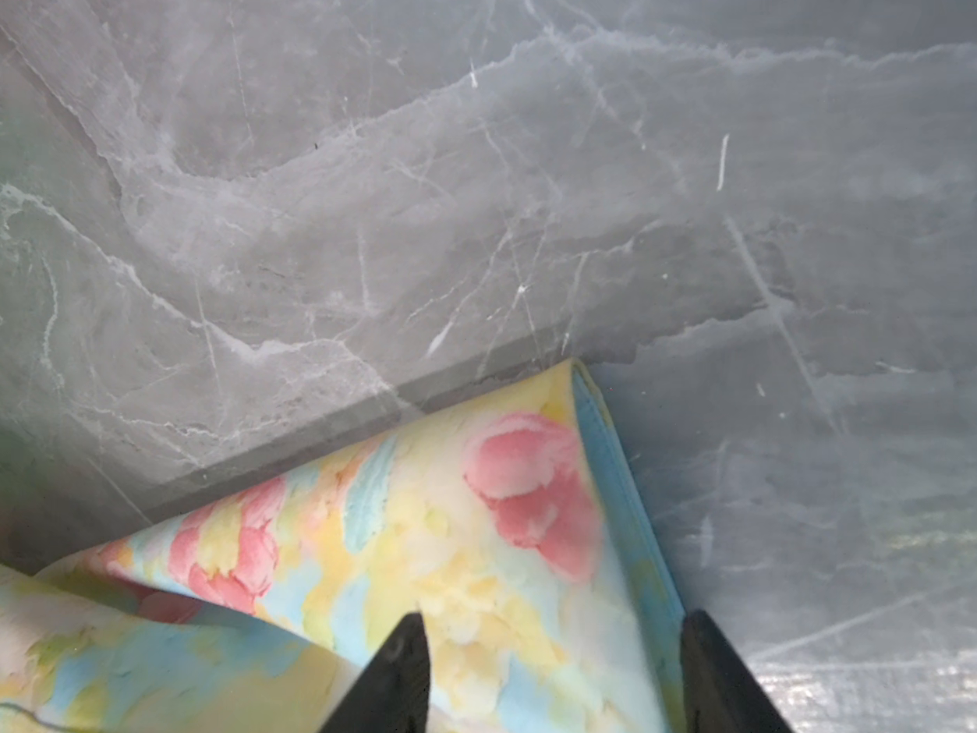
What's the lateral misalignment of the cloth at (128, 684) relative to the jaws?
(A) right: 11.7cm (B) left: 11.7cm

(B)

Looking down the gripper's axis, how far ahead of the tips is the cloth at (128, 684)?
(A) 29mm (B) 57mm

(A)

